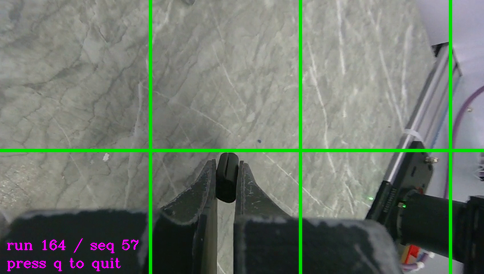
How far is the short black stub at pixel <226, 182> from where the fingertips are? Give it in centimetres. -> Approximately 2.9 centimeters.
